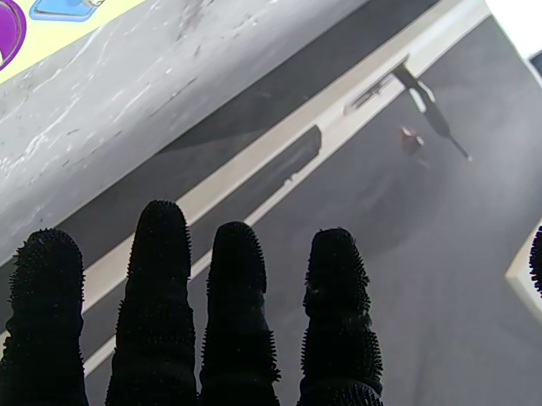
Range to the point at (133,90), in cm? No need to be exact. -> 33 centimeters
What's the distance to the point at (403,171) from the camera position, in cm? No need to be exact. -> 77 centimeters
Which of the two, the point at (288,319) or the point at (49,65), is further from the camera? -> the point at (288,319)
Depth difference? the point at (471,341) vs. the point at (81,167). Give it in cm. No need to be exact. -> 36 centimeters
